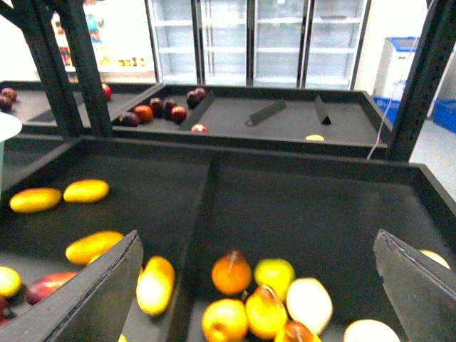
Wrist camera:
Prompt: Determine whether the mango at (29,201) is narrower than 0.09m. Reply YES or NO.
Response: YES

Prompt: What's the range from the camera to the mango at (29,201)? (Unit: m)
Response: 0.765m

